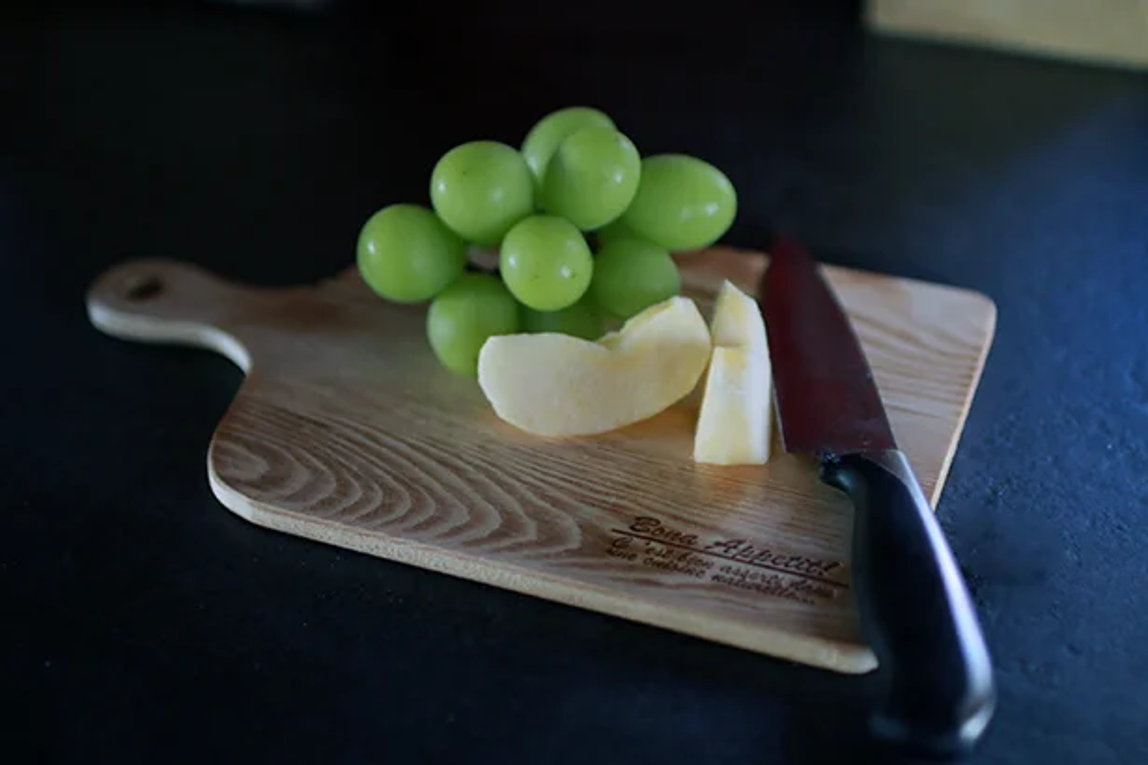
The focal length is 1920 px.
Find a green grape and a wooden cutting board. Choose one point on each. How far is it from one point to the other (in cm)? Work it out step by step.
Green grape: at (682, 202), depth ≈ 53.7 cm
Wooden cutting board: at (529, 495), depth ≈ 51.1 cm
Offset in the image plane ≈ 9.1 cm
Depth offset = 53.7 − 51.1 = 2.6 cm
Total distance = √(offset in the image plane² + depth offset²) = √(9.1² + 2.6²) = 9.5 cm
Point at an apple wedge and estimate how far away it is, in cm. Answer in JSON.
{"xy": [596, 372], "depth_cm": 52.0}
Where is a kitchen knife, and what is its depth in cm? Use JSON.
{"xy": [883, 519], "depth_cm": 47.2}
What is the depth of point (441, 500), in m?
0.510
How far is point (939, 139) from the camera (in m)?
0.707
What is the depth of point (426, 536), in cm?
49.8
